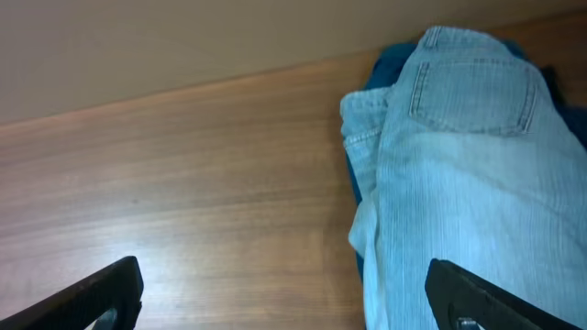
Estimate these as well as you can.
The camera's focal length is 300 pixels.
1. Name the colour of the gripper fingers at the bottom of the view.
The gripper fingers are black.
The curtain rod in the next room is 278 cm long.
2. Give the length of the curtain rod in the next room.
The curtain rod is 278 cm long.
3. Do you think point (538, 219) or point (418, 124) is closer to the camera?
Point (538, 219).
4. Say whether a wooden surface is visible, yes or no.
Yes, there is one.
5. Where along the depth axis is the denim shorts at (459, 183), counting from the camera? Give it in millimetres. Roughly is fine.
Around 297 millimeters.
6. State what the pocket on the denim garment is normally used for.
It is normally used for carrying small items.
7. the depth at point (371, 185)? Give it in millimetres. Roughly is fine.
Around 359 millimeters.
